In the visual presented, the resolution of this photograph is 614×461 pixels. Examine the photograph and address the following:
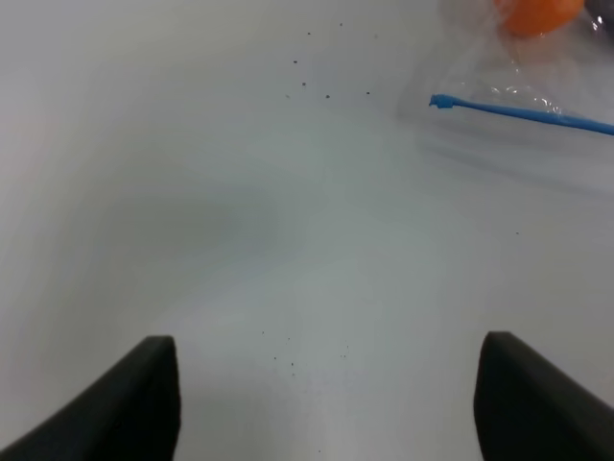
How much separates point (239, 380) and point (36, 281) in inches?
6.07

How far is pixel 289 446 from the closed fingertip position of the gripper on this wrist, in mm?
247

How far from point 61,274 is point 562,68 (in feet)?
1.462

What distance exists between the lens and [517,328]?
0.394m

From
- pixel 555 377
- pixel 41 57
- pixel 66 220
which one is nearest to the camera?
pixel 555 377

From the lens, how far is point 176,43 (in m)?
0.514

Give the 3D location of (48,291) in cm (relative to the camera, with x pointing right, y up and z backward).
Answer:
(-17.6, -3.8, -39.2)

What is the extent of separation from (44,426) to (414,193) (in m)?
0.384

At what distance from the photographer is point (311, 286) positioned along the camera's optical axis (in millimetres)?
403

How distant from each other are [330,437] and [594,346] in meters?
0.187

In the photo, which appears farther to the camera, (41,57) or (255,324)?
(41,57)

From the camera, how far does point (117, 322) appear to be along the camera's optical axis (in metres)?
0.384

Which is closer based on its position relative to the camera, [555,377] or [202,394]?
[555,377]

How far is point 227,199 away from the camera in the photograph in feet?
1.428

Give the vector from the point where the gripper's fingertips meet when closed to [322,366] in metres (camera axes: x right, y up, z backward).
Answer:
(0.003, -0.055, -0.252)

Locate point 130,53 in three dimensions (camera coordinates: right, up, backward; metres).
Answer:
(-0.156, 0.155, -0.505)

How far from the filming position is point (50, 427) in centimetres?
8.5

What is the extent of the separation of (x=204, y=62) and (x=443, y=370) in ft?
1.051

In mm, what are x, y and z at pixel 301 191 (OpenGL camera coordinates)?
(-8, 32, -442)

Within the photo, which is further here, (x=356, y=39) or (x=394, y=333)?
(x=356, y=39)

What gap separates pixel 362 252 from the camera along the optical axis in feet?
1.373

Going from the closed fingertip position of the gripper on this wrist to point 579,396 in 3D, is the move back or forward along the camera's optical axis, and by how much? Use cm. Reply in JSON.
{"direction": "back", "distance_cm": 3.2}

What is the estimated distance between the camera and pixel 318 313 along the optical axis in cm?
39.3

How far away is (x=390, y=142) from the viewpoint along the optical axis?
470 mm

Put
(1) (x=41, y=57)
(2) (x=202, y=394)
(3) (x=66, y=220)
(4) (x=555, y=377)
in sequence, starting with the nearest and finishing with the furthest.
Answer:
(4) (x=555, y=377) → (2) (x=202, y=394) → (3) (x=66, y=220) → (1) (x=41, y=57)

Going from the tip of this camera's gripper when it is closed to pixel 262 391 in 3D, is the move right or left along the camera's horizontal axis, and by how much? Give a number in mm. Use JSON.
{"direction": "left", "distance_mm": 35}

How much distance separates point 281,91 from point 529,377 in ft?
1.385
